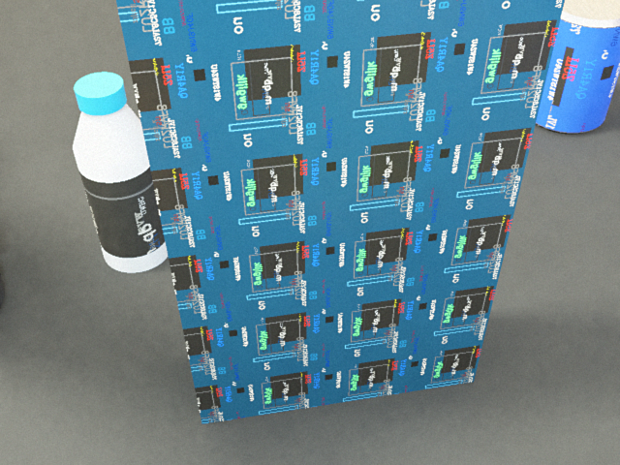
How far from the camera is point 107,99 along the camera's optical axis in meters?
0.449

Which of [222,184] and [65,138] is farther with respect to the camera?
[65,138]

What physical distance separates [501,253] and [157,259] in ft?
0.862

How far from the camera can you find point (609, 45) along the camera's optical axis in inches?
23.33

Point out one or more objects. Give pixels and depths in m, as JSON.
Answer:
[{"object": "bottle", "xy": [117, 175], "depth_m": 0.476}]

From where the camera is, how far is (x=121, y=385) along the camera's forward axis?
464 millimetres

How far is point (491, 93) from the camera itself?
313 mm

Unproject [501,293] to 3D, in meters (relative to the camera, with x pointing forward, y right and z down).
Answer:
(0.518, 0.135, 0.043)

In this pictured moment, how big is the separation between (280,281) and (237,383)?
85mm

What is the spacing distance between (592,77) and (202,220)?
418mm

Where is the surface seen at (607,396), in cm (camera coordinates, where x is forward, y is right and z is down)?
(45.4, 18.5, 10.2)

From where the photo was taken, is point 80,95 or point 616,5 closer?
point 80,95

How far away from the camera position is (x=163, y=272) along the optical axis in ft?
1.759

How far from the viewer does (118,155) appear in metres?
0.468

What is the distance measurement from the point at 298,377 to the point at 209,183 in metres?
0.155

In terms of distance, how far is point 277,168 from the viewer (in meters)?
0.320

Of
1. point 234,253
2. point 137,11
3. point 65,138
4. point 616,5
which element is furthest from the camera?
point 65,138

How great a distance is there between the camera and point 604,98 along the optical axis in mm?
632
